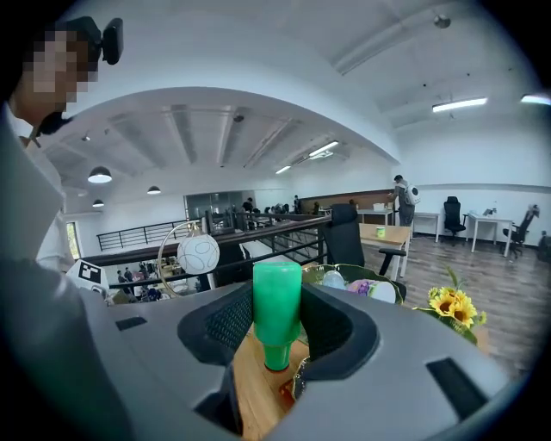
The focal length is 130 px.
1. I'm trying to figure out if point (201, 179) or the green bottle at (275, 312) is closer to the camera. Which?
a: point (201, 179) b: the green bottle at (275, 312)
b
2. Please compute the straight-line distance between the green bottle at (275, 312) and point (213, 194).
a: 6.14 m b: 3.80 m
a
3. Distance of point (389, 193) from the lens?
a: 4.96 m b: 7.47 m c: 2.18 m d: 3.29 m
d
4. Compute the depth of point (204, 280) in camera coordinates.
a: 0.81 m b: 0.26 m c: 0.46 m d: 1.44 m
a
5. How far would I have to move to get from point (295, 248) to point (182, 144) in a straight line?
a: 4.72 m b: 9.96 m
a
